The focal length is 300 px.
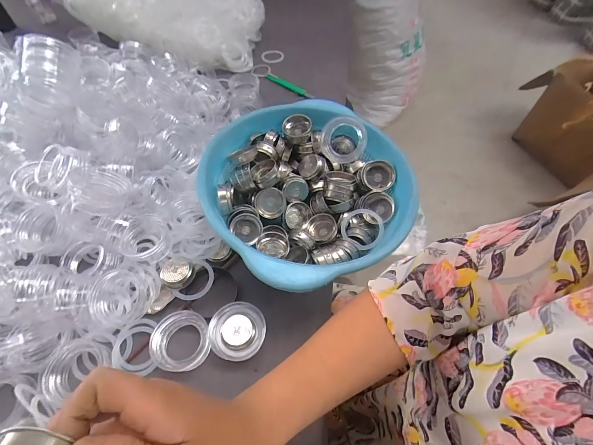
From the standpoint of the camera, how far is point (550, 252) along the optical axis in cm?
20.3

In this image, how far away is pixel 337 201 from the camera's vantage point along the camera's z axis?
0.433 meters

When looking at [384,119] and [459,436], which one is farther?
[384,119]

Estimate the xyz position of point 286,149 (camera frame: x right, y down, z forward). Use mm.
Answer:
(-16, -119, 487)

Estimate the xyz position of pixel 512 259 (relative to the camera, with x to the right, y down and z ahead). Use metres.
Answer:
(0.160, 0.027, 0.222)

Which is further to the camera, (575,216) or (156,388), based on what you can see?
(575,216)

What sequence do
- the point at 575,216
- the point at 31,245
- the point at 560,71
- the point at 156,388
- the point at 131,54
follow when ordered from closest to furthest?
1. the point at 156,388
2. the point at 575,216
3. the point at 31,245
4. the point at 131,54
5. the point at 560,71

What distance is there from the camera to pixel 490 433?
21.8 centimetres

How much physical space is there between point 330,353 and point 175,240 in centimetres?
30.7

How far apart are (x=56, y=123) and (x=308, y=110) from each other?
0.394m

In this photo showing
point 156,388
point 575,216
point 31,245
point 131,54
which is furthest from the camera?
point 131,54

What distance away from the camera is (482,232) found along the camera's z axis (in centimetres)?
25.9

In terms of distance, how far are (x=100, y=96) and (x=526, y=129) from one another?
1.690 metres

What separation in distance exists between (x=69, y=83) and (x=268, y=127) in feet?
0.943

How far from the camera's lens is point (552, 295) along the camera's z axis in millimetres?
201

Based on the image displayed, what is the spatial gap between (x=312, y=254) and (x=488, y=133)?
5.757 feet

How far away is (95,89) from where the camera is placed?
463 mm

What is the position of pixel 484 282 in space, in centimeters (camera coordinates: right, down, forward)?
(14.6, 4.6, 23.2)

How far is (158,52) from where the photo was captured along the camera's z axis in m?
0.739

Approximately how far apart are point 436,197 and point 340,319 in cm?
128.8

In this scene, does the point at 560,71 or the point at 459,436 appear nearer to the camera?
the point at 459,436

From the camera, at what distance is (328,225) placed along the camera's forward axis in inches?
17.83

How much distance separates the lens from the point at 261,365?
374 millimetres
